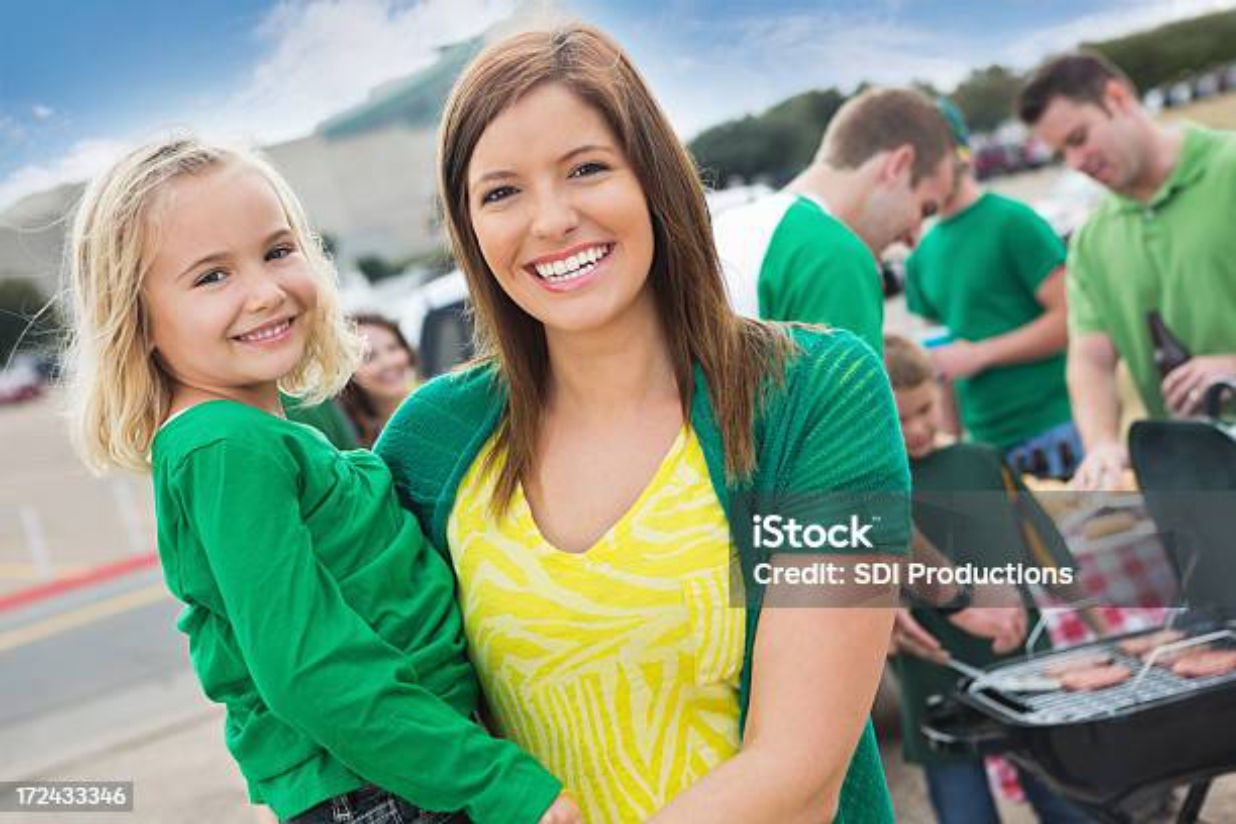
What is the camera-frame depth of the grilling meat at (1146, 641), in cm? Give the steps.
Edges: (1120, 649), (1181, 633)
Physical size across the view ~ 9.2 cm
Size in pixels = sqrt((1181 - 1120)**2 + (649 - 633)**2) = 63 px
Focal length ~ 1380 px
Distance = focal length * physical size / size in pixels = 1380 * 9.2 / 63 = 201.5 cm
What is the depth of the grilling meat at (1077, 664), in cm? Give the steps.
Edges: (1046, 674), (1107, 656)
Physical size across the view ~ 9.4 cm
Size in pixels = sqrt((1107 - 1046)**2 + (674 - 656)**2) = 64 px
Distance = focal length * physical size / size in pixels = 1380 * 9.4 / 64 = 202.7 cm
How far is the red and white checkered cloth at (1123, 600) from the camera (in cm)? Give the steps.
Edges: (1161, 545), (987, 767)
Physical size across the view ~ 40.5 cm
Size in pixels = sqrt((1161 - 987)**2 + (767 - 545)**2) = 282 px
Distance = focal length * physical size / size in pixels = 1380 * 40.5 / 282 = 198.2 cm
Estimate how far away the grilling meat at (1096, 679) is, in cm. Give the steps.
Edges: (1061, 681), (1131, 674)
Physical size across the view ~ 10.0 cm
Size in pixels = sqrt((1131 - 1061)**2 + (681 - 674)**2) = 70 px
Distance = focal length * physical size / size in pixels = 1380 * 10.0 / 70 = 197.1 cm
